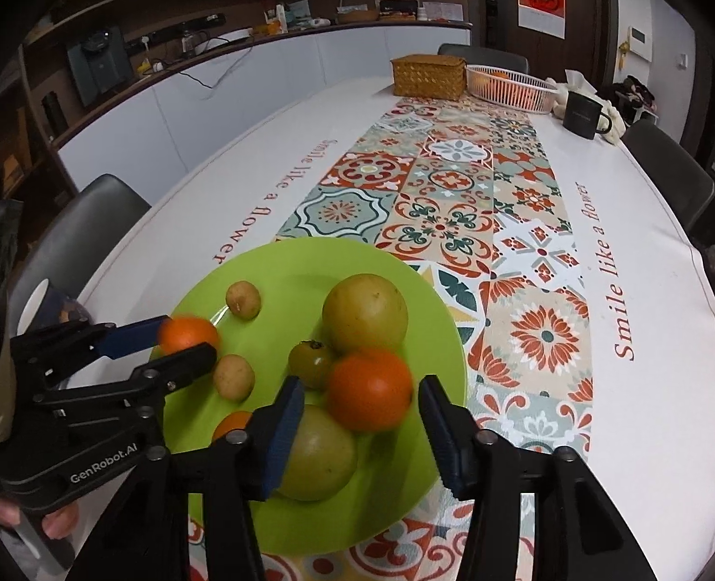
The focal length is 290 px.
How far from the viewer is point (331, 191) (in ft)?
1.001

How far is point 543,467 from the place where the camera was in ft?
0.192

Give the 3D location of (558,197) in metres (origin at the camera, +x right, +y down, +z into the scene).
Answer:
(0.240, -0.116, 0.270)

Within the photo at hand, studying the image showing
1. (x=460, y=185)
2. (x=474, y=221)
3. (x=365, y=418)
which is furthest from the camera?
(x=460, y=185)

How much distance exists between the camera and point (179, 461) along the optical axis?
0.196ft

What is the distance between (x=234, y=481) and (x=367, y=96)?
2.418 feet

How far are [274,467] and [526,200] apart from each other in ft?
1.066

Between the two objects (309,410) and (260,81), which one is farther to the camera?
(260,81)

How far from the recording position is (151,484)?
0.046m

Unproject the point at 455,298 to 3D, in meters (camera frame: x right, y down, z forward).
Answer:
(0.071, 0.005, 0.199)

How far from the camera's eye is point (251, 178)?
0.359 meters

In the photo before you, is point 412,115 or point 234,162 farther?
point 412,115

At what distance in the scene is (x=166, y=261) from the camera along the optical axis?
0.275 metres

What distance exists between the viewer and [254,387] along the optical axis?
0.558ft

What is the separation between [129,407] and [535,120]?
28.85 inches

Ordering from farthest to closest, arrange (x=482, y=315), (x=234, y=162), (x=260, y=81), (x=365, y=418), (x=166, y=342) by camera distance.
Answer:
(x=260, y=81)
(x=234, y=162)
(x=482, y=315)
(x=166, y=342)
(x=365, y=418)

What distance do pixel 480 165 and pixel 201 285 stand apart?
340 millimetres

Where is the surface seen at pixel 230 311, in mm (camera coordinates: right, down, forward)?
(-98, 15, 205)

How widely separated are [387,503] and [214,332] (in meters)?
0.140

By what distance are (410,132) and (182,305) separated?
39.4 cm

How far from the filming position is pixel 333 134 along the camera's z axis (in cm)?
42.1

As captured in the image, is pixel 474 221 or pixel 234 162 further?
pixel 234 162

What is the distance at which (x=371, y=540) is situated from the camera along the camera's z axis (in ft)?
0.359
